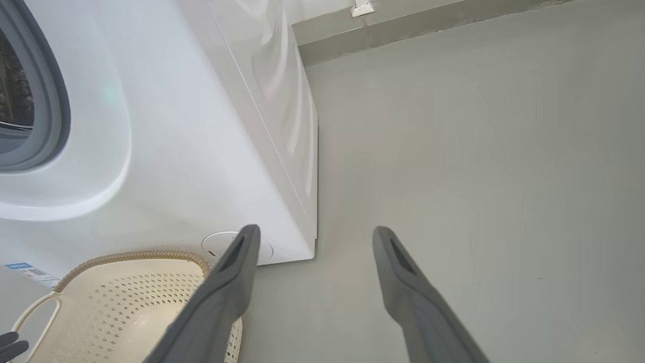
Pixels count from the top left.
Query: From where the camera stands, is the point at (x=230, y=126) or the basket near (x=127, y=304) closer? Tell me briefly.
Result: Should be the point at (x=230, y=126).
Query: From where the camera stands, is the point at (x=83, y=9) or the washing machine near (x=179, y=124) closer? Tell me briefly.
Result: Should be the point at (x=83, y=9).
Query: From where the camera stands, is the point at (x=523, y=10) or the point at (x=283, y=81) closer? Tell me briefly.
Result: Should be the point at (x=283, y=81).
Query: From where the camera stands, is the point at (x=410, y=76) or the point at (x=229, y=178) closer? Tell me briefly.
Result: Should be the point at (x=229, y=178).
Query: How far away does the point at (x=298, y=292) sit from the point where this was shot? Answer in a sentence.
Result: The camera is 43.2 centimeters from the point at (x=298, y=292).
